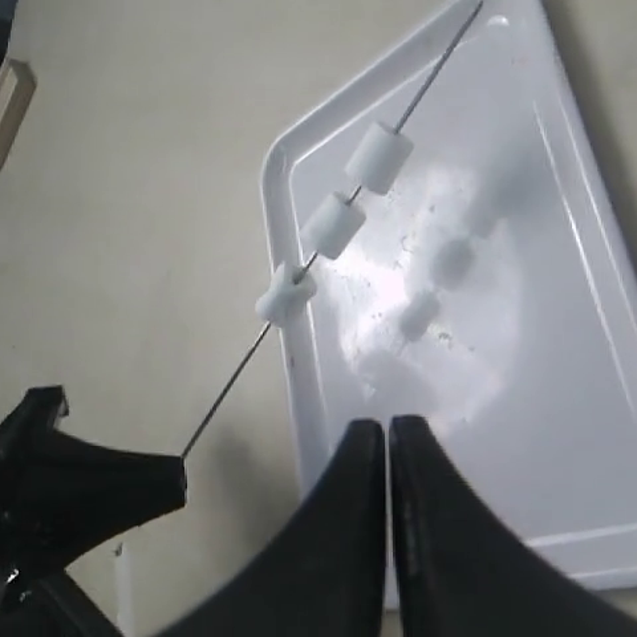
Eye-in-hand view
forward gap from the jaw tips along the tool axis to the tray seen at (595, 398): 12 cm.
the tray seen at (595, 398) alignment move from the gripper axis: Right: 8 cm; down: 5 cm.
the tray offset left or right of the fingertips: Right: 8 cm.
